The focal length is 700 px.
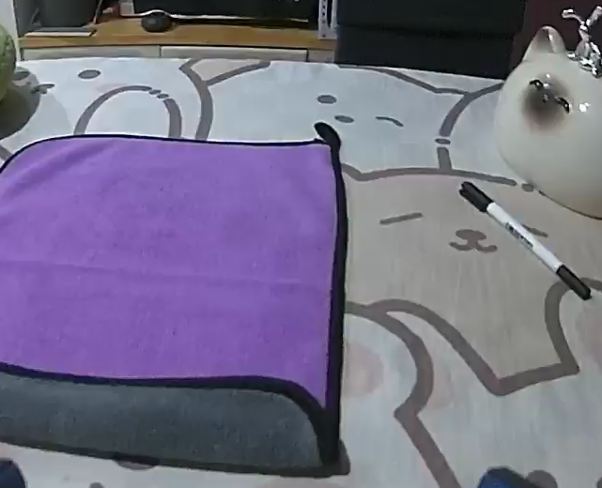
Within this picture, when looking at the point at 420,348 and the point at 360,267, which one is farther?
the point at 360,267

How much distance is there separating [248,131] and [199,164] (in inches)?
3.04

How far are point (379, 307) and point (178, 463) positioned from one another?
17.2cm

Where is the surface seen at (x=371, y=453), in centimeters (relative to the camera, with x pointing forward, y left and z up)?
(35.9, -3.8, -11.1)

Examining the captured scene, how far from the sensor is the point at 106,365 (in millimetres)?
392

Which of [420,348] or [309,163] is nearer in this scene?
[420,348]

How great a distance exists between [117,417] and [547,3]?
1888 mm

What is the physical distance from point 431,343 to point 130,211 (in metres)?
0.24

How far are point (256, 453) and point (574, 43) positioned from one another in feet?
6.27

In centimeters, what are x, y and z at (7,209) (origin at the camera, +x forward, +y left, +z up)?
(51.1, 22.7, 3.0)

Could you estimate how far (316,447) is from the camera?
34.0 centimetres

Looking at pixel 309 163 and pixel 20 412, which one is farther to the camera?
pixel 309 163

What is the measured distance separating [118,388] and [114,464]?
4.3cm

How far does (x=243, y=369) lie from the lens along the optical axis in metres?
0.40

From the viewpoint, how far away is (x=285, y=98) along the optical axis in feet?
2.29

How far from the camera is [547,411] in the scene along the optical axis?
38.6 centimetres

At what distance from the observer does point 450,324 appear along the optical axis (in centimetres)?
44.3

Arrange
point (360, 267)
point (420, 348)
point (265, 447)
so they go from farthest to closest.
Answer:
point (360, 267)
point (420, 348)
point (265, 447)

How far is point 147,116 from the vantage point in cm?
65.3

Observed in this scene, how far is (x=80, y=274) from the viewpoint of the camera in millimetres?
455

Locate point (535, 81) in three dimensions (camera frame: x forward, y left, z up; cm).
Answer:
(56.7, -20.2, 14.2)

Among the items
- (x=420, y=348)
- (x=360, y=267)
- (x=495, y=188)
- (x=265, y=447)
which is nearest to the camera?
(x=265, y=447)

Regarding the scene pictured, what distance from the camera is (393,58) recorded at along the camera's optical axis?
54.45 inches
